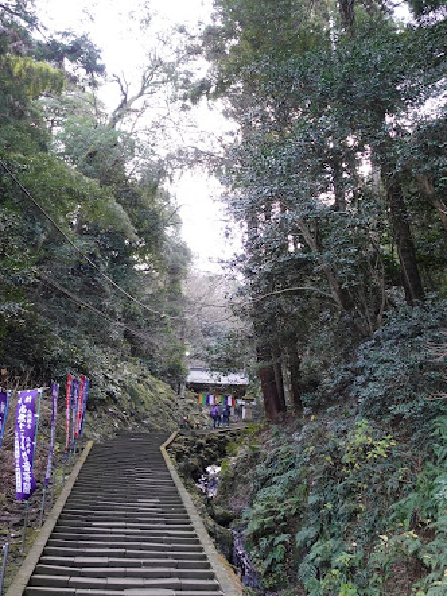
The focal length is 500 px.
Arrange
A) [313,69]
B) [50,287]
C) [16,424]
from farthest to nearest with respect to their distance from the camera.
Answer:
1. [50,287]
2. [313,69]
3. [16,424]

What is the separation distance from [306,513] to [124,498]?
3.64m

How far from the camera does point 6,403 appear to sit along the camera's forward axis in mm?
4987

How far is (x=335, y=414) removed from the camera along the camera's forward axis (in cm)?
1071

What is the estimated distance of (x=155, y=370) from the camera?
27086 millimetres

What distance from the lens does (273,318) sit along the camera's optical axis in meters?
12.4

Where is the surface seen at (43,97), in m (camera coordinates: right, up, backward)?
(-7.42, 8.27, -20.04)

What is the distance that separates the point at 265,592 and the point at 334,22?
14317 millimetres

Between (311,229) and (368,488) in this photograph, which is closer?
(368,488)

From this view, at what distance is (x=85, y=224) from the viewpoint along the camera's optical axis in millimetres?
20200

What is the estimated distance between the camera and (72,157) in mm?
19548

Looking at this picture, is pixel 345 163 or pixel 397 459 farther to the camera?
pixel 345 163

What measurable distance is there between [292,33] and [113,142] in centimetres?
1009

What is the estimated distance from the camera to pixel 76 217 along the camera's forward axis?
18.9 metres

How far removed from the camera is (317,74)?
9212 millimetres

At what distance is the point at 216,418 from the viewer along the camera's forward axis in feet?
81.6

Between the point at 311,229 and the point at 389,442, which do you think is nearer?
the point at 389,442

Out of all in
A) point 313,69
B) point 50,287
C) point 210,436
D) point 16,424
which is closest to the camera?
point 16,424

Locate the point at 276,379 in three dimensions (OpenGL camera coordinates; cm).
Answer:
(165, -251, -1582)

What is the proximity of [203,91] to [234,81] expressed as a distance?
1.33m

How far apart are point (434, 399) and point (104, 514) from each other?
5.87 metres

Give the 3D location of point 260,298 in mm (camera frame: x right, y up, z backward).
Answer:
(824, 6, -11200)

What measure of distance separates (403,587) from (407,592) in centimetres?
8
